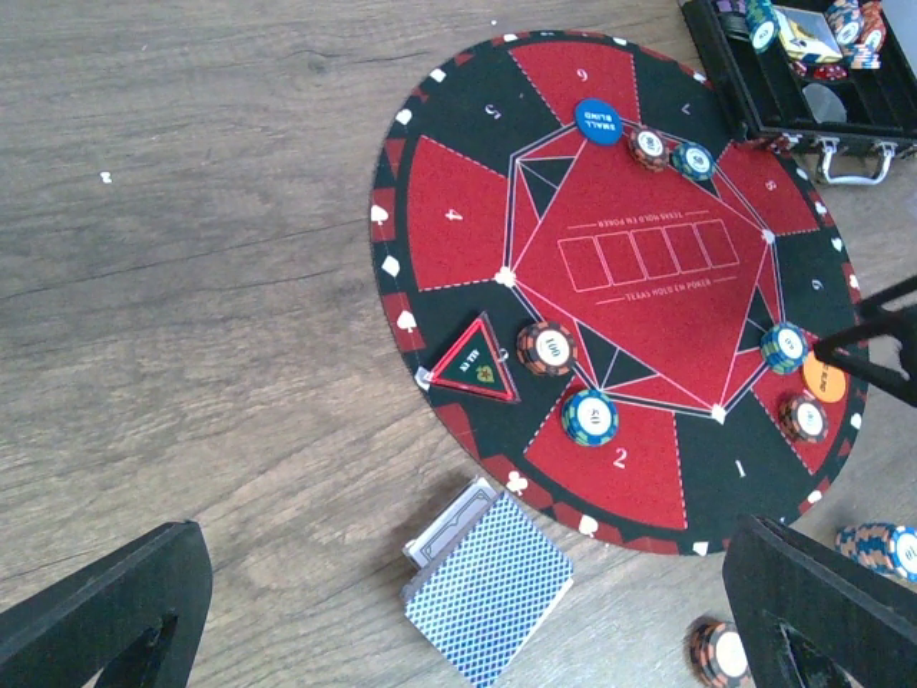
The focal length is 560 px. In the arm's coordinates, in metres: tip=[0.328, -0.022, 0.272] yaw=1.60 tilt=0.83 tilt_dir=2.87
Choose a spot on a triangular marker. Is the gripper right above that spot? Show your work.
Triangular marker: at (479, 361)
Where the gripper would land: (330, 554)
Offset right in the image ≈ 0.092 m
Offset up in the image ≈ 0.127 m
Image right, in the arm's axes = (cos(yaw), sin(yaw)) = (cos(1.60), sin(1.60)) = (-0.029, 1.000)
Image up, in the arm's axes = (-sin(yaw), cos(yaw)) = (-1.000, -0.029)
Move = offset right × image right + offset up × image up = 0.092 × (-0.029, 1.000) + 0.127 × (-1.000, -0.029) = (-0.130, 0.088) m
New position = tip + move = (0.328, -0.022) + (-0.130, 0.088) = (0.198, 0.066) m
Length of the move = √((-0.130)² + 0.088²) = 0.157 m
Lined up (within 0.02 m)? 0.157 ≥ 0.02, so no
